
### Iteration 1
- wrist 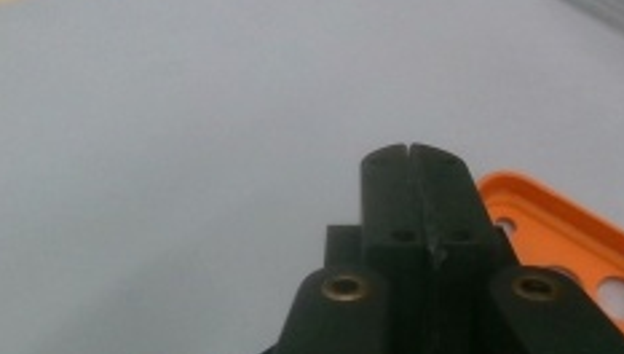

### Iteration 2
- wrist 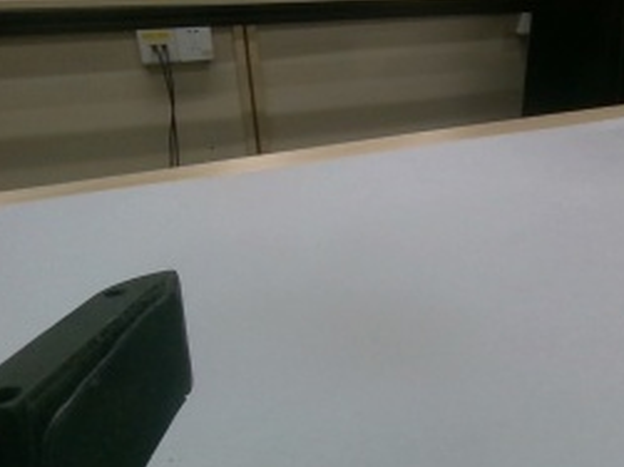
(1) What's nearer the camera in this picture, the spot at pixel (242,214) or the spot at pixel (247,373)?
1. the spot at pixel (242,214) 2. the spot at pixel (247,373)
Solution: 2
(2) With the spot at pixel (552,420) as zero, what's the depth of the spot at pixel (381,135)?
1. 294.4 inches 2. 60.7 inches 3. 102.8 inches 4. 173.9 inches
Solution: 2
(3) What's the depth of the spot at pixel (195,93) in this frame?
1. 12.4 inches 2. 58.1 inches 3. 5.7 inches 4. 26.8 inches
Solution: 2
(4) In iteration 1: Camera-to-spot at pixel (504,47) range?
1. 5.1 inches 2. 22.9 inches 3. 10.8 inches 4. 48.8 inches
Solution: 3
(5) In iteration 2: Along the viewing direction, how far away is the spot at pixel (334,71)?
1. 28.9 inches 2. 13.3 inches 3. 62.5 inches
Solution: 3
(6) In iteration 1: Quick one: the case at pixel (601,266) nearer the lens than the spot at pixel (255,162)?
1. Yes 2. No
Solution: 1
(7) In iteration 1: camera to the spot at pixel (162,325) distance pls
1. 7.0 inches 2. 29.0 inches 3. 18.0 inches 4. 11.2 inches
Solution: 1
